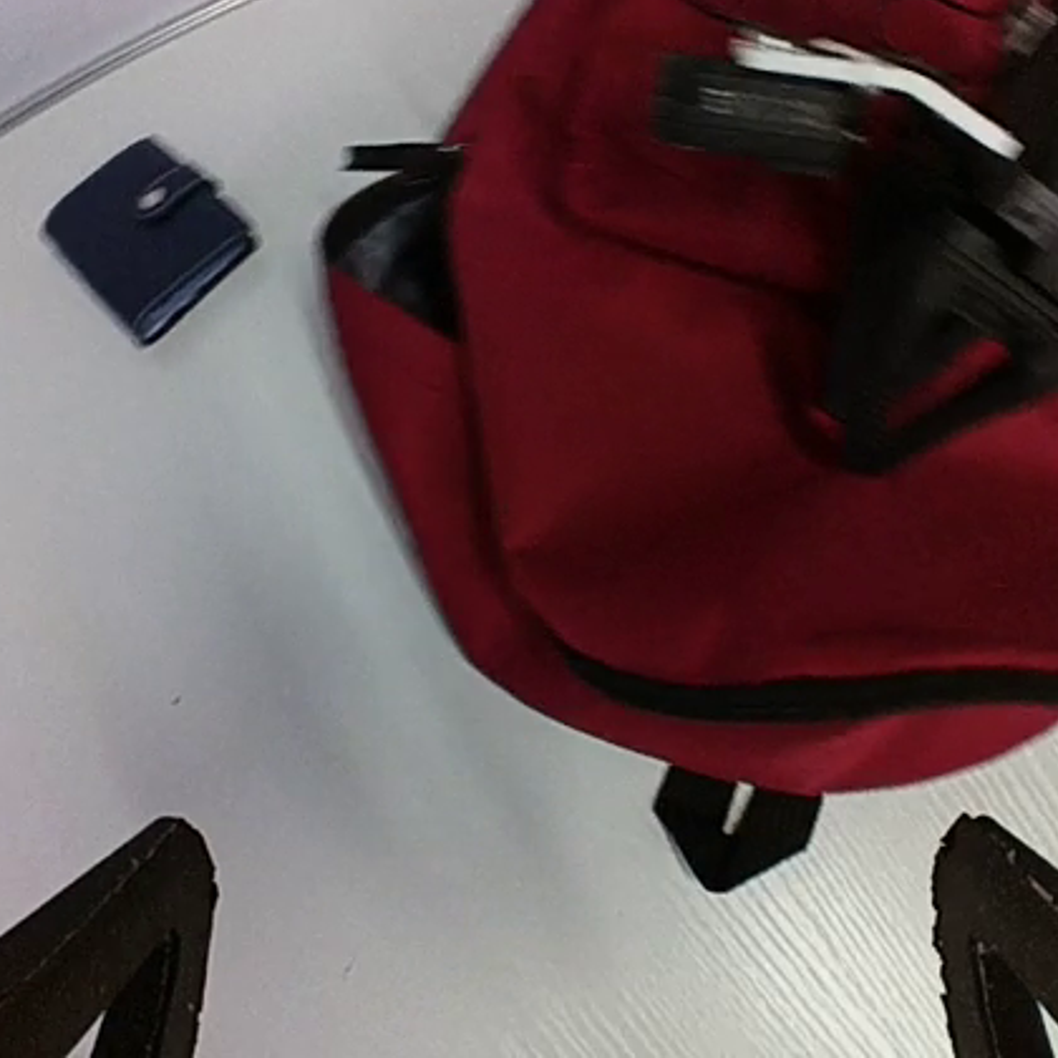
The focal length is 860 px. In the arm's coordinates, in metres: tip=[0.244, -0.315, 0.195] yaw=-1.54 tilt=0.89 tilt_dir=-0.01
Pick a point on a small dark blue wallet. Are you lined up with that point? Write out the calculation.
Small dark blue wallet: at (152, 235)
Where the gripper would land if lowered vertically: (561, 839)
Gap right in the image ≈ -0.193 m
Gap up in the image ≈ 0.247 m
Image right, in the arm's axes = (cos(yaw), sin(yaw)) = (cos(-1.54), sin(-1.54)) = (0.031, -1.000)
Image up, in the arm's axes = (-sin(yaw), cos(yaw)) = (1.000, 0.031)
Move = gap right × image right + gap up × image up = -0.193 × (0.031, -1.000) + 0.247 × (1.000, 0.031) = (0.241, 0.201) m
Target = tip + move = (0.244, -0.315) + (0.241, 0.201) = (0.485, -0.114) m
Distance to move = √(0.241² + 0.201²) = 0.314 m
Lined up (within 0.02 m)? 0.314 ≥ 0.02, so no
